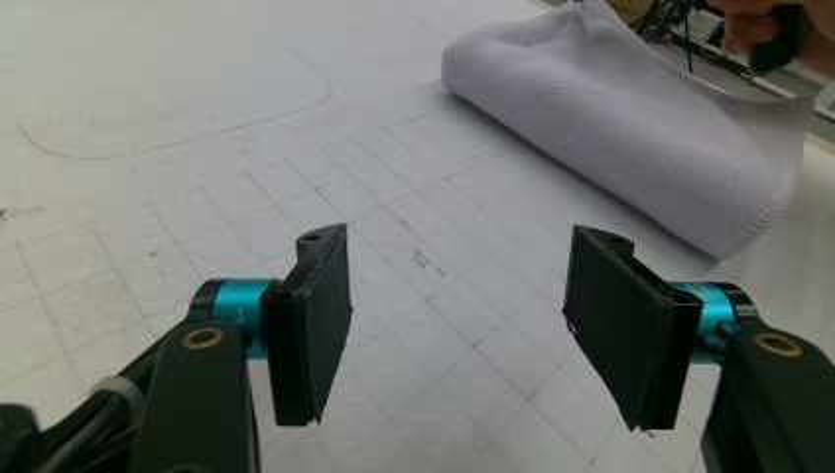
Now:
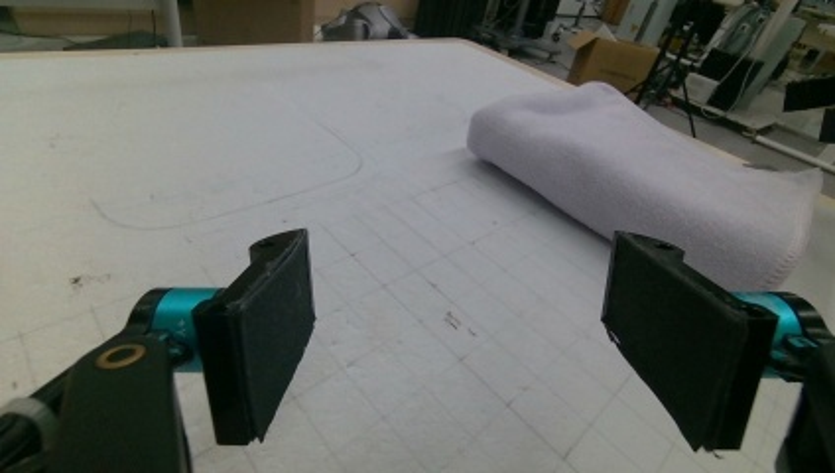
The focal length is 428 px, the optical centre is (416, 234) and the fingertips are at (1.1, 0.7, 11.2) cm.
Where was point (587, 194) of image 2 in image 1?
[566, 140]
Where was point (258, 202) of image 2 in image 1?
[214, 131]
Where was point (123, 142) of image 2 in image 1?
[57, 61]
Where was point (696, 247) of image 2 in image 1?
[677, 196]
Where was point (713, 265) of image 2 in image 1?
[695, 215]
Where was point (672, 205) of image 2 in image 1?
[655, 152]
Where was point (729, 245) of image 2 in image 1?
[713, 194]
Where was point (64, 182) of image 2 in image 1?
out of view
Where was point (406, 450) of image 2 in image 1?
[364, 392]
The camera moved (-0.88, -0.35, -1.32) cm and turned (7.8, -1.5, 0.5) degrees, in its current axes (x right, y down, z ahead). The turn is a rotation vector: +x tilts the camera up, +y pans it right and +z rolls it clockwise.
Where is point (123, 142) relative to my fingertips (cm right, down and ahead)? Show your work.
In image 1: (57, 61)
Lens distortion: small
With the camera's turn undone = (57, 61) rotated by (-7.8, 1.5, -0.5) degrees = (89, 131)
Disparity in x = 89 - 123 = -34 px
Pixels from centre = 89 - 416 = -327 px
Depth = (focal length · move right - pixels from centre · move ahead) / disparity = (428 · (-0.88) - (-327) · (-1.32)) / (-34) = (-376.64 - 431.64) / (-34) = -808.28 / (-34) = 23.8 cm
Right of the camera ≈ -16.5 cm
Down from the camera ≈ -5.2 cm
From the fingertips = (right, down, depth) - fingertips = (-16.5, -5.2, 23.8) - (1.1, 0.7, 11.2) = (-17.6, -5.9, 12.6) cm
Would the fingertips close on that exact spot? no
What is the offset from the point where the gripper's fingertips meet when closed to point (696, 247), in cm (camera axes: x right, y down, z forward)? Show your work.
In image 1: (677, 196)
Lens distortion: small
With the camera's turn undone = (677, 196) rotated by (-7.8, 1.5, -0.5) degrees = (692, 252)
Disparity in y = 252 - 247 = 5 px, too small to triangulate
Depth by eye ≈ 21.1 cm
Right of the camera ≈ 14.0 cm
Down from the camera ≈ 0.6 cm
From the fingertips = (right, down, depth) - fingertips = (14.0, 0.6, 21.1) - (1.1, 0.7, 11.2) = (12.9, -0.1, 9.9) cm
Would the fingertips close on that exact spot? no
